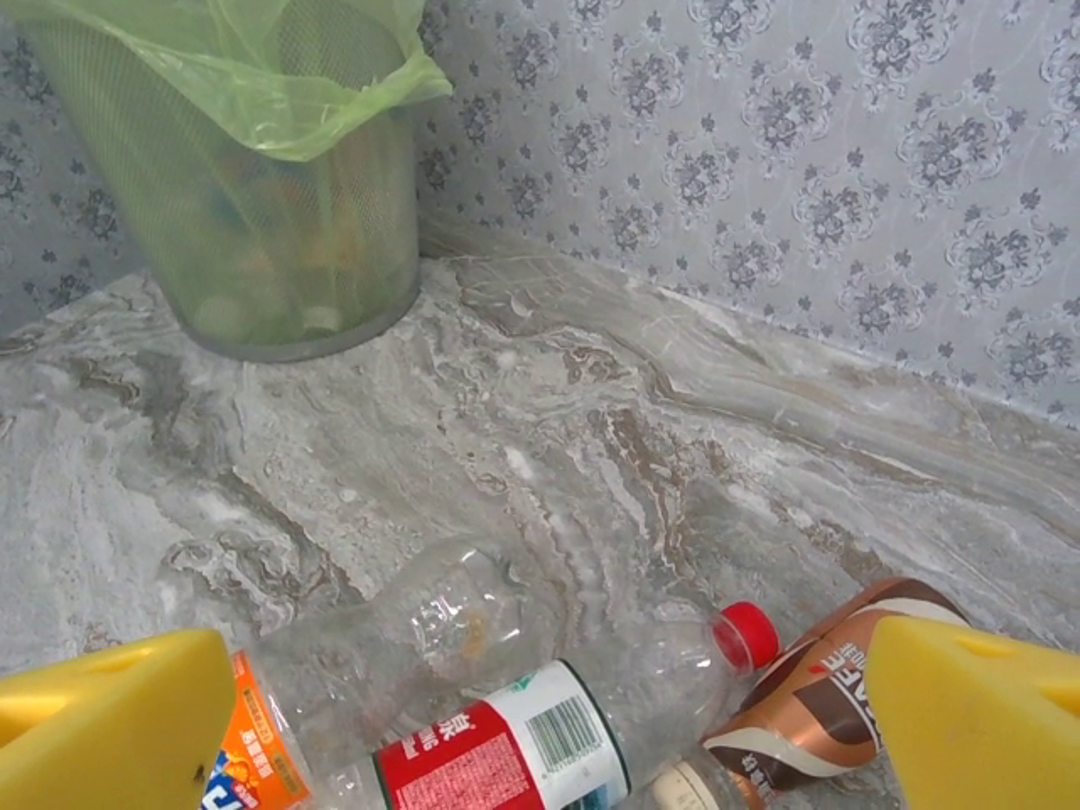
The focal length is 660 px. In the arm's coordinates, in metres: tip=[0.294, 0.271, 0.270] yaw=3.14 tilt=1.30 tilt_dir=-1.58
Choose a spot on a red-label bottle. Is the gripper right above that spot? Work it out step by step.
Red-label bottle: pixel (498, 743)
Where the gripper would land: below the image
Offset right in the image ≈ -0.018 m
Offset up in the image ≈ 0.064 m
Image right, in the arm's axes = (cos(yaw), sin(yaw)) = (cos(3.14), sin(3.14)) = (-1.000, 0.002)
Image up, in the arm's axes = (-sin(yaw), cos(yaw)) = (-0.002, -1.000)
Move = offset right · image right + offset up · image up = -0.018 · (-1.000, 0.002) + 0.064 · (-0.002, -1.000) = (0.018, -0.064) m
Goal = tip + move = (0.294, 0.271) + (0.018, -0.064) = (0.312, 0.207) m
Distance to move = √(0.018² + (-0.064)²) = 0.066 m
Lined up (within 0.02 m)? 0.066 ≥ 0.02, so no
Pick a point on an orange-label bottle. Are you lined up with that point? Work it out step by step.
Orange-label bottle: pixel (253, 758)
Where the gripper would land: below the image
Offset right in the image ≈ -0.113 m
Offset up in the image ≈ 0.057 m
Image right, in the arm's axes = (cos(yaw), sin(yaw)) = (cos(3.14), sin(3.14)) = (-1.000, 0.002)
Image up, in the arm's axes = (-sin(yaw), cos(yaw)) = (-0.002, -1.000)
Move = offset right · image right + offset up · image up = -0.113 · (-1.000, 0.002) + 0.057 · (-0.002, -1.000) = (0.113, -0.057) m
Goal = tip + move = (0.294, 0.271) + (0.113, -0.057) = (0.407, 0.214) m
Distance to move = √(0.113² + (-0.057)²) = 0.127 m
Lined up (within 0.02 m)? 0.127 ≥ 0.02, so no
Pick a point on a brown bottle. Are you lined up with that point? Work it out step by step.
Brown bottle: pixel (827, 675)
Where the gripper would land: below the image
Offset right in the image ≈ 0.128 m
Offset up in the image ≈ 0.093 m
Image right, in the arm's axes = (cos(yaw), sin(yaw)) = (cos(3.14), sin(3.14)) = (-1.000, 0.002)
Image up, in the arm's axes = (-sin(yaw), cos(yaw)) = (-0.002, -1.000)
Move = offset right · image right + offset up · image up = 0.128 · (-1.000, 0.002) + 0.093 · (-0.002, -1.000) = (-0.128, -0.093) m
Goal = tip + move = (0.294, 0.271) + (-0.128, -0.093) = (0.166, 0.178) m
Distance to move = √((-0.128)² + (-0.093)²) = 0.158 m
Lined up (within 0.02 m)? 0.158 ≥ 0.02, so no
